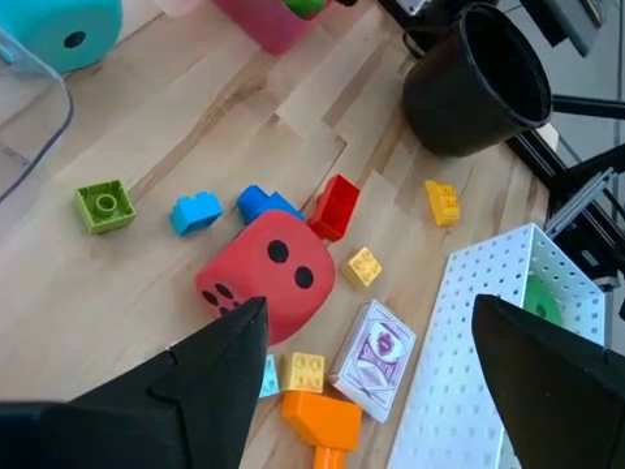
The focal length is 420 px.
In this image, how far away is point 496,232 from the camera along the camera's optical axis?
2.008 ft

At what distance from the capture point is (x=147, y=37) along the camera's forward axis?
41.2cm

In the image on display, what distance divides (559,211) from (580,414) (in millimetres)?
737

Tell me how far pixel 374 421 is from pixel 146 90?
0.375 metres

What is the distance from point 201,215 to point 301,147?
0.541ft

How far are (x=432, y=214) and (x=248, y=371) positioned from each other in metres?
0.494

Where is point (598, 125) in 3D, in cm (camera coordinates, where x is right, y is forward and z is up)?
(231.0, 326.3, 87.8)

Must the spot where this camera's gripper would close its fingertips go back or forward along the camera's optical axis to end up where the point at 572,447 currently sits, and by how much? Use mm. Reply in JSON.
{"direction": "back", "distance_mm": 42}

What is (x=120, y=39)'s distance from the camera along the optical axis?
395 mm

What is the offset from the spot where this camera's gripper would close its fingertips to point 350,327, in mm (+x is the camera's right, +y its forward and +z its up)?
(23, 312, -73)

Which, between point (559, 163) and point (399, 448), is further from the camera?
point (559, 163)

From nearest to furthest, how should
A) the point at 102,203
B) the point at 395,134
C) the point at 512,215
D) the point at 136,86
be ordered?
the point at 102,203
the point at 136,86
the point at 395,134
the point at 512,215

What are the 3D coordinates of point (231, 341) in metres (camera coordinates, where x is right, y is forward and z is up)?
(-0.015, 0.079, -0.020)

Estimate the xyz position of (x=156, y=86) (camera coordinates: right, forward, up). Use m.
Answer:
(-0.143, 0.399, 0.137)

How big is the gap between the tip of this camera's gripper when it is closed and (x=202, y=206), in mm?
266

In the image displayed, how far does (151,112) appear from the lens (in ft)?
1.273

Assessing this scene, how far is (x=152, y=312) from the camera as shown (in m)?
0.333

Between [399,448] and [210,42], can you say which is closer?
[399,448]

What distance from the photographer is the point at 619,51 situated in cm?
402.0

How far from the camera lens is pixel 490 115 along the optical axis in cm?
48.3

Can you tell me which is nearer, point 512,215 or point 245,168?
point 245,168

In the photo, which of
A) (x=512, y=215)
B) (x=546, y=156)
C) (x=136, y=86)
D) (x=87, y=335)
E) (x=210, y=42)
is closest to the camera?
(x=87, y=335)

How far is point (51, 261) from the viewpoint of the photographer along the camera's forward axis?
30.9 cm

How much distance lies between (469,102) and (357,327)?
0.962 ft

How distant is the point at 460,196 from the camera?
59.3 centimetres

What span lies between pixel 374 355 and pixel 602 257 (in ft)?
2.068

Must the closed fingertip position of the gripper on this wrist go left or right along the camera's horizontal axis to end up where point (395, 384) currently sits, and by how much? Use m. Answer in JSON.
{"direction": "right", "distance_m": 0.065}
